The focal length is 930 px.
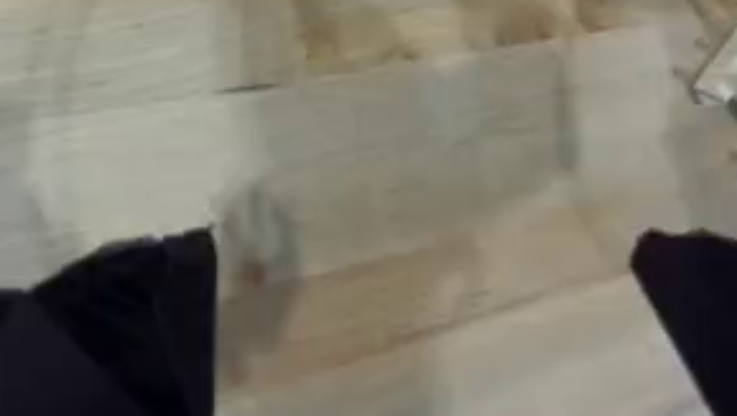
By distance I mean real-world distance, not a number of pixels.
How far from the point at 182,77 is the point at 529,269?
0.217m

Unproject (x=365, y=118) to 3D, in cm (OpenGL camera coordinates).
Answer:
(-0.2, 4.3, -45.6)

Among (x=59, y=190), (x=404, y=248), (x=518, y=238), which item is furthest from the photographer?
(x=518, y=238)

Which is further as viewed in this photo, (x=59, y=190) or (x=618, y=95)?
(x=618, y=95)

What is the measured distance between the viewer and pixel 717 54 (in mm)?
597

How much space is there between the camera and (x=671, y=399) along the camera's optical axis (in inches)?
22.32

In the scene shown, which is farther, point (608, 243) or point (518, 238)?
point (608, 243)

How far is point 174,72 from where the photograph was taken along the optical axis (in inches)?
15.74

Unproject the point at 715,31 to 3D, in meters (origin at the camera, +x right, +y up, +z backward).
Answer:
(0.207, 0.107, -0.603)

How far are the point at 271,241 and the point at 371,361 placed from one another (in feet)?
0.258

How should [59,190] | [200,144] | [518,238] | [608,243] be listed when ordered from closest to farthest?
[59,190] < [200,144] < [518,238] < [608,243]

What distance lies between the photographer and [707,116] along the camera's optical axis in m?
0.595

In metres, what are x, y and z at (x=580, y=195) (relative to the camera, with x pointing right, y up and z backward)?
(0.113, 0.007, -0.534)

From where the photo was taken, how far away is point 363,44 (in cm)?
45.7

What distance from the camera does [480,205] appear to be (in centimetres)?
49.4

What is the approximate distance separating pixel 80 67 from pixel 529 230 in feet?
0.837

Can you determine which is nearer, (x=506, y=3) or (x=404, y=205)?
(x=404, y=205)

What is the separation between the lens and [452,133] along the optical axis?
0.486 metres

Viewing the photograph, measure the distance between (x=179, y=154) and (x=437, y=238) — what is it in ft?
0.474

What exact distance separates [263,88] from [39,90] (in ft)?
0.345

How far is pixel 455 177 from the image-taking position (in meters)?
0.486

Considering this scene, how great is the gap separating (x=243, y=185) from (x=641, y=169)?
0.255 metres

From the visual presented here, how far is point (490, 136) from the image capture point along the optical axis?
50.0 centimetres
